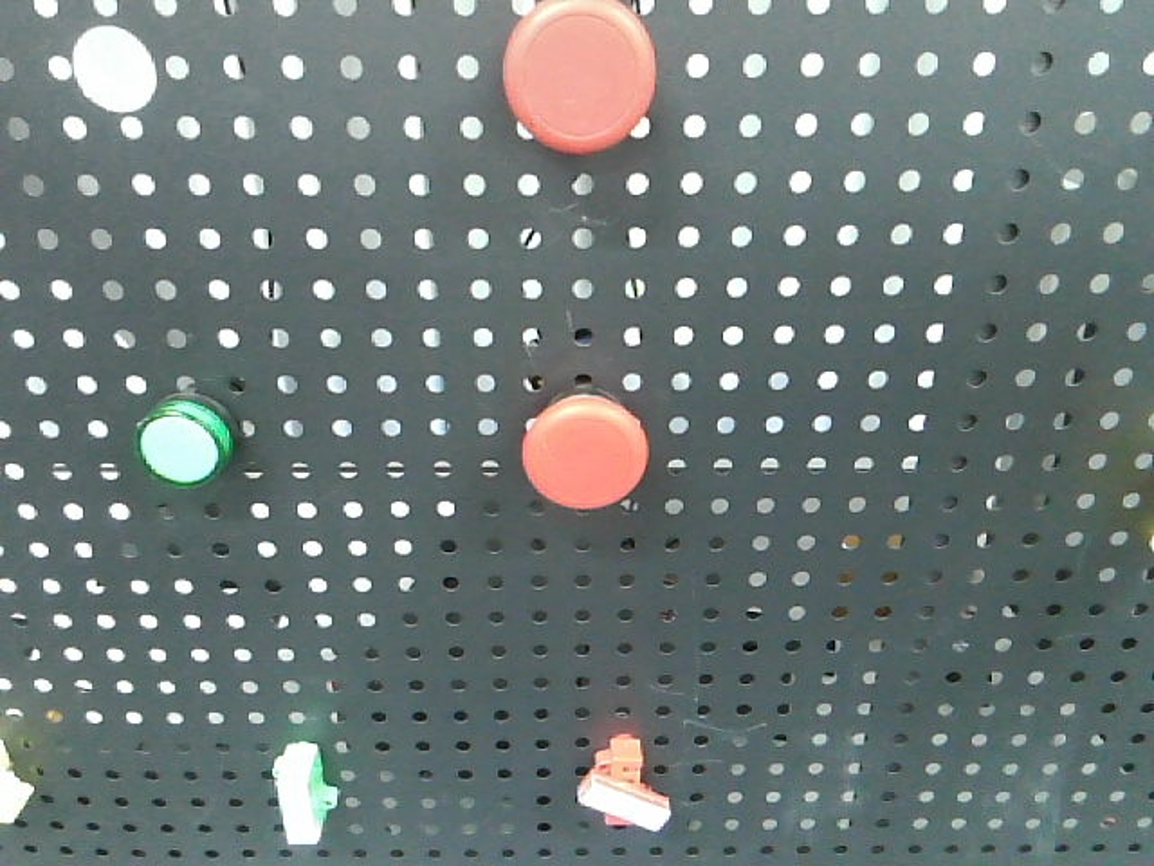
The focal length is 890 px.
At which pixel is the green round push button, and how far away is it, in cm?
(183, 441), 28.0 cm
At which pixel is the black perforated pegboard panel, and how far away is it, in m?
(393, 466), 0.298 m
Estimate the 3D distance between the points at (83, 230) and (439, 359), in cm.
11.0
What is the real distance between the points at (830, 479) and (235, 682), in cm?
23.5
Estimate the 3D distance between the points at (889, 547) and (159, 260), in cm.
26.1
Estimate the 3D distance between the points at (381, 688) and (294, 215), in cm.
18.1
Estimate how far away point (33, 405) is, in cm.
28.7
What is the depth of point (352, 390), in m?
0.28
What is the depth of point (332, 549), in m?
0.31
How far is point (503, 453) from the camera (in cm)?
29.8
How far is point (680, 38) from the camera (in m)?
0.24
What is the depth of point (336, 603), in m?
0.32
